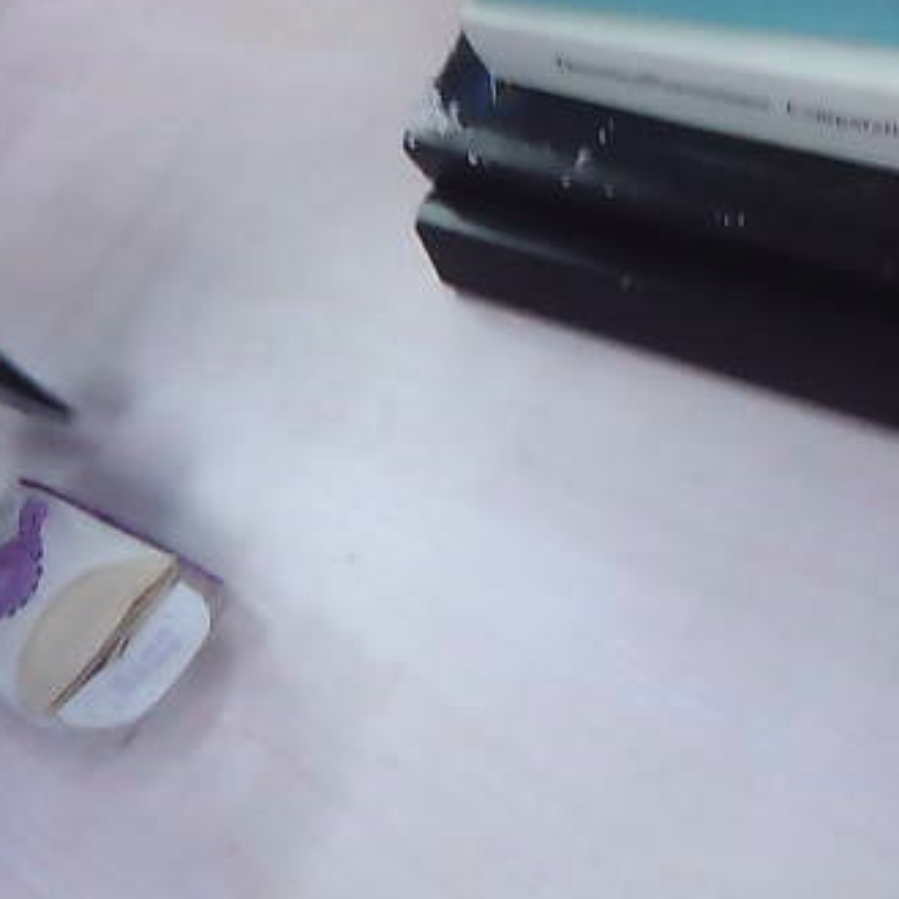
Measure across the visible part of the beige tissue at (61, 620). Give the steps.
Physical size ≈ 5.3 cm
Opposite edges: (6, 701), (124, 528)
Apparent size = √((124 − 6)² + (701 − 528)²) = 209 px
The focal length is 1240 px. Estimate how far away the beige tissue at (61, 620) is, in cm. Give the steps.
Depth = focal length × physical size ÷ apparent size = 1240 × 5.3 ÷ 209 = 31.4 cm
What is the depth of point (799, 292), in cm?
27.8
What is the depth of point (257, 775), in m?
0.313
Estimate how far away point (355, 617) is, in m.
0.323
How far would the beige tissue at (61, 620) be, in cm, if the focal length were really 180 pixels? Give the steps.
Depth = focal length × physical size ÷ apparent size = 180 × 5.3 ÷ 209 = 4.6 cm
